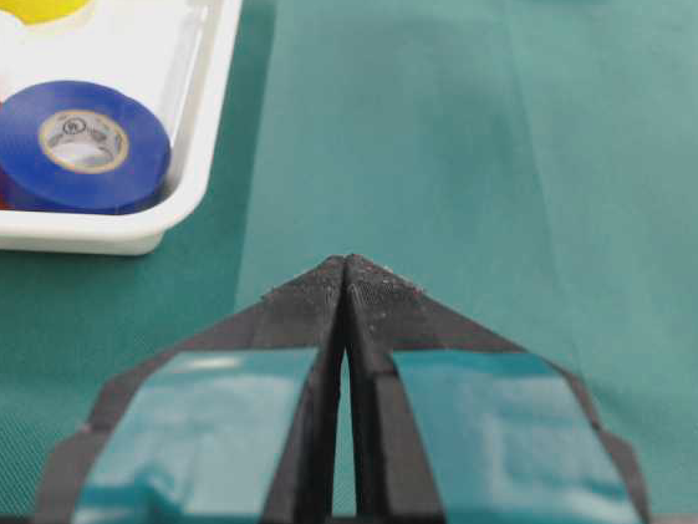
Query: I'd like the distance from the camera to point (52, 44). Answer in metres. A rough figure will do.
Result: Approximately 0.40 m.
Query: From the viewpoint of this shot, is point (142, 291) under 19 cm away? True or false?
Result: False.
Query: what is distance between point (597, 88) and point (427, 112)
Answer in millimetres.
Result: Approximately 93 mm.
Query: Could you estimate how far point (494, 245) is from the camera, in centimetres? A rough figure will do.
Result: Approximately 32 cm.
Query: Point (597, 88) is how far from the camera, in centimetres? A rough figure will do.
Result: Approximately 40 cm.
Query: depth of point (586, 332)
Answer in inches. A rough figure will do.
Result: Approximately 11 in.
